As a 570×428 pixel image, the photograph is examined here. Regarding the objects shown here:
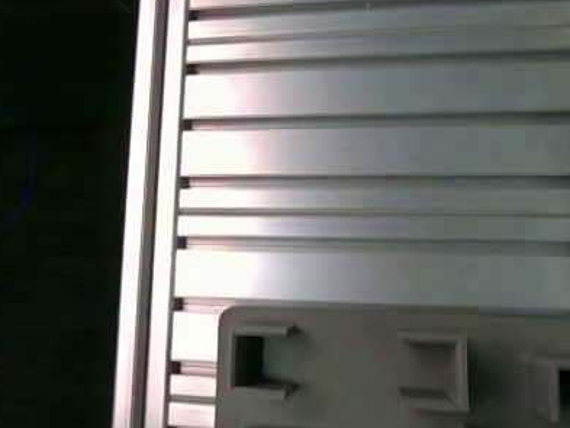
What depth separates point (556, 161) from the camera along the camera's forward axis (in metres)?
0.356

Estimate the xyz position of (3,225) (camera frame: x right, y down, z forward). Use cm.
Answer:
(-60.6, 2.5, 119.6)

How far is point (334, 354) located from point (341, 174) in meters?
0.109

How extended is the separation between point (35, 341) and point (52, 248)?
7.73 inches

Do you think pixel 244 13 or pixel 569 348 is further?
pixel 244 13

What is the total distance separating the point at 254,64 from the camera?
36.7 centimetres

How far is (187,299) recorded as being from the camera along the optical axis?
1.180 ft

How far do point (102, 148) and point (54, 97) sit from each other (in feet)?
0.583

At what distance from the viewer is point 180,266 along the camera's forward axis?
35.7cm

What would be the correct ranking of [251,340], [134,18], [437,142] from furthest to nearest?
[134,18] → [437,142] → [251,340]

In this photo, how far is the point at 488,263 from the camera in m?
0.352

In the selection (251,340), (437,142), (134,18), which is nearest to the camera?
(251,340)

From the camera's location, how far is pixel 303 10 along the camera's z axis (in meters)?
0.367

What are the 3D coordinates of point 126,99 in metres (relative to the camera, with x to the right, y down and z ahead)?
(-0.347, -0.252, 1.235)

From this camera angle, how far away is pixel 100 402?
3.758 ft

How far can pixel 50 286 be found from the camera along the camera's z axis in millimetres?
1179

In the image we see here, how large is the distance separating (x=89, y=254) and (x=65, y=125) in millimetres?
291

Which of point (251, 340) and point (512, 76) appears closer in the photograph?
point (251, 340)

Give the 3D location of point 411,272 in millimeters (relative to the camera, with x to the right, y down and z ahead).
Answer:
(76, 35, 352)

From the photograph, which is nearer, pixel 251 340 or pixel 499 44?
pixel 251 340

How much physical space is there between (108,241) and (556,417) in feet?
3.365

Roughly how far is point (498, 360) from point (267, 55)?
232 millimetres

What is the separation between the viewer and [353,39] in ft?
1.197
